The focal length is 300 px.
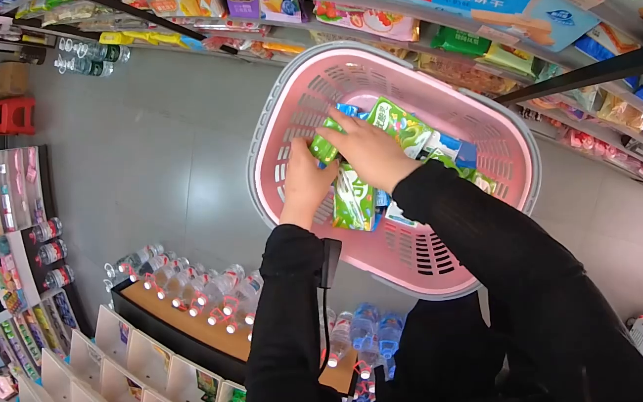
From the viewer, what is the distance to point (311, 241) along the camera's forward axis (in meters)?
0.376

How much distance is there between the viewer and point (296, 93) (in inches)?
17.17

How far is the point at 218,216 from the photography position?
1.403m

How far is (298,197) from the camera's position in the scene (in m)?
0.397

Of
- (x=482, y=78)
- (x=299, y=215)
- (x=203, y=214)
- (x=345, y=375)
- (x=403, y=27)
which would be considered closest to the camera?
(x=299, y=215)

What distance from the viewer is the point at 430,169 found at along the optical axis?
309 mm

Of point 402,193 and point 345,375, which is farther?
point 345,375

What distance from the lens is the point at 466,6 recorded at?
0.881 ft

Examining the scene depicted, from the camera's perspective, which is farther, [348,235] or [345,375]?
[345,375]

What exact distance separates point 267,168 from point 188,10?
0.435m

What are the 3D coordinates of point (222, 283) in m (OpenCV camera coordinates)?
(-0.428, 0.360, 1.232)

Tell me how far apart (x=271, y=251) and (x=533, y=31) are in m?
0.422

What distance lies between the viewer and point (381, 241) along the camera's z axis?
0.550 metres

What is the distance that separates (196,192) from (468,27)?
132.5 cm

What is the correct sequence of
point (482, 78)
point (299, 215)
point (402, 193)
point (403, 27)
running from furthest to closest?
1. point (482, 78)
2. point (403, 27)
3. point (299, 215)
4. point (402, 193)

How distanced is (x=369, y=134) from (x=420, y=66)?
1.327 feet

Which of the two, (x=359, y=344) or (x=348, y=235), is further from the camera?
(x=359, y=344)

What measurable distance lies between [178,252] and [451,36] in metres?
1.582

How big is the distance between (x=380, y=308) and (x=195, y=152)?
3.579ft

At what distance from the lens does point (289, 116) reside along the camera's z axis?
0.464 m

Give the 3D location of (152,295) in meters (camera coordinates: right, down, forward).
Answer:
(-0.775, 0.452, 1.191)

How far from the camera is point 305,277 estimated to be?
35.5cm

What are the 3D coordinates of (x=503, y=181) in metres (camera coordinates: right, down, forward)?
(0.300, -0.026, 0.437)
